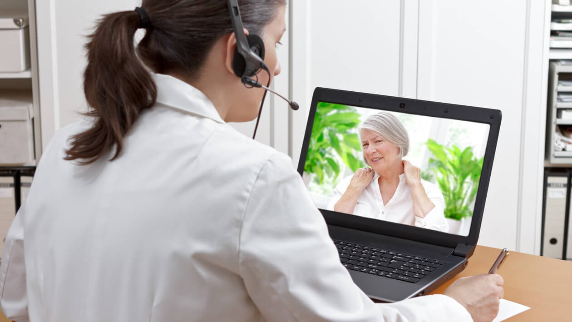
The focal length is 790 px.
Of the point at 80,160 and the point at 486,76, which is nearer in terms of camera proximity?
the point at 80,160

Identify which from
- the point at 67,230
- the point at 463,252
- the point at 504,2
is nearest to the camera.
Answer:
the point at 67,230

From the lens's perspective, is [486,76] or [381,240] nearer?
[381,240]

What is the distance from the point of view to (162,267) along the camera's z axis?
2.87ft

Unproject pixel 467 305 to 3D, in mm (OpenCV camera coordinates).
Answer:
(258, 205, 1119)

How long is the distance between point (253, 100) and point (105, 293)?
36 centimetres

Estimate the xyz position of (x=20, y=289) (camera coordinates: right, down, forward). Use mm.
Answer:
(-386, 187, 1154)

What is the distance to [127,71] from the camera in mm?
967

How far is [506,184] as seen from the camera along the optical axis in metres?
2.58

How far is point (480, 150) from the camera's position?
1.41m

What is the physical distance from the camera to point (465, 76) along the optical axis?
8.34 feet

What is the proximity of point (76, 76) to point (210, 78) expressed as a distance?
5.47ft

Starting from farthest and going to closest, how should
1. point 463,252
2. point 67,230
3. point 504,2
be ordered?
point 504,2, point 463,252, point 67,230

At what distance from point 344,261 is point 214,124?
44 centimetres

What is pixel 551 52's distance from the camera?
2506mm

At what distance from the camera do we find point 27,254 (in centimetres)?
102

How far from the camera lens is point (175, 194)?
0.88m

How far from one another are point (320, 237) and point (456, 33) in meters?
1.74

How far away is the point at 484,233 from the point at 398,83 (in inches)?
22.6

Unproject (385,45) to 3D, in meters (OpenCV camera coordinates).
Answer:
(0.32, -0.37, 2.54)

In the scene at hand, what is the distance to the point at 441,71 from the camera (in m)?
2.54

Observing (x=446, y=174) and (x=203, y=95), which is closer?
(x=203, y=95)

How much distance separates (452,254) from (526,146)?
1.29 meters
